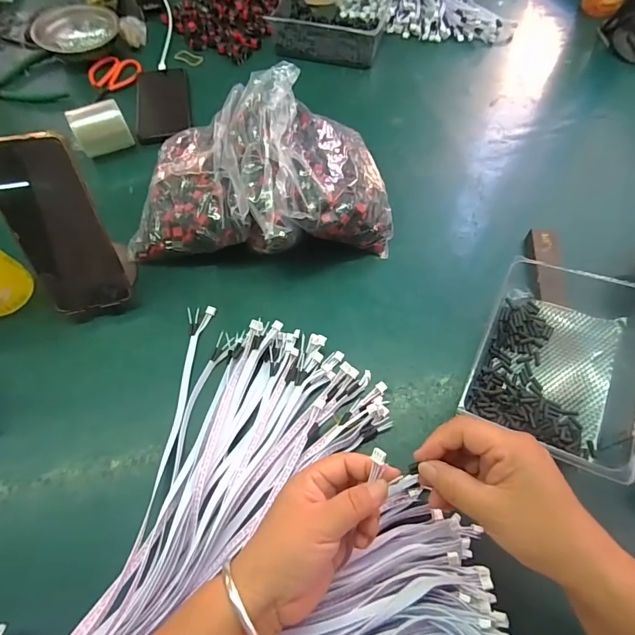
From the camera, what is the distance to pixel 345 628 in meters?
0.288

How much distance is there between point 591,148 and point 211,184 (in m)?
0.725

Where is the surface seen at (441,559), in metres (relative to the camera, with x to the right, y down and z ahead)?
(0.097, 0.188, 0.311)

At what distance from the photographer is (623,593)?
0.216 m

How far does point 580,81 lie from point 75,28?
86.9cm

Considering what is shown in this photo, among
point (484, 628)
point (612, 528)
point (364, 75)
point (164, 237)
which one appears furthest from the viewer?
point (364, 75)

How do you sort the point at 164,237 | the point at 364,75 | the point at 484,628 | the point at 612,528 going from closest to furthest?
the point at 484,628 → the point at 612,528 → the point at 164,237 → the point at 364,75

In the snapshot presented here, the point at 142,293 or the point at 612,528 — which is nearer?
the point at 612,528

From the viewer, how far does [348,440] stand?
1.217ft

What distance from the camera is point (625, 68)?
26.84 inches

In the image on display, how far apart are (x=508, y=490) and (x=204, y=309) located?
33.4 centimetres

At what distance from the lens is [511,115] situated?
1.910 ft

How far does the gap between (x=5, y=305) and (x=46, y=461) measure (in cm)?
17.4

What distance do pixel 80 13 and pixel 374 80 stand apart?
0.479 meters

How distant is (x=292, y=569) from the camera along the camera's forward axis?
25.5 centimetres

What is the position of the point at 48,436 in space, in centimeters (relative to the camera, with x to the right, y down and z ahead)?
(-24.9, 11.2, 39.3)

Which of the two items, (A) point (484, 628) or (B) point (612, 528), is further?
(B) point (612, 528)

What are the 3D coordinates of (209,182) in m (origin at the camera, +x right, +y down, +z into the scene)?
(-0.112, -0.141, 0.443)

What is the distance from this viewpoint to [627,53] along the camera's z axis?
63.7cm

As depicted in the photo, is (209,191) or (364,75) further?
(364,75)

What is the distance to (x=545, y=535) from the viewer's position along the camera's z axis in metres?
0.223

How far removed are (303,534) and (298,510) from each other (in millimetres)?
16

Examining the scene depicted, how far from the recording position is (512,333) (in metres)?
0.407
